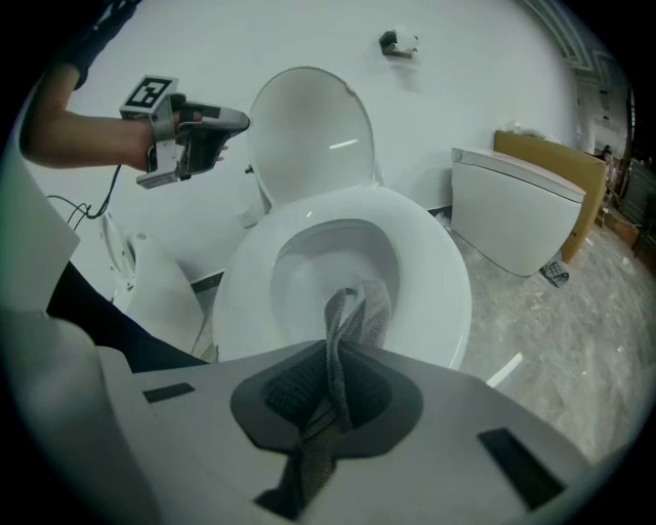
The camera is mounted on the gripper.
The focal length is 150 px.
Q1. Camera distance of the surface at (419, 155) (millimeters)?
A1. 752 mm

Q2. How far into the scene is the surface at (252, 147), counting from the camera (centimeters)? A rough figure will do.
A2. 36 cm

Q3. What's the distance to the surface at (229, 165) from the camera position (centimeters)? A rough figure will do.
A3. 63 cm

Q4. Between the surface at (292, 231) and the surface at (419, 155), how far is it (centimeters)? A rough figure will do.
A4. 94 cm

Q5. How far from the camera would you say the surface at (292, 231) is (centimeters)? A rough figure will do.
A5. 35 cm

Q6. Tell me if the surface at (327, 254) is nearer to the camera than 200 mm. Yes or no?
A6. No

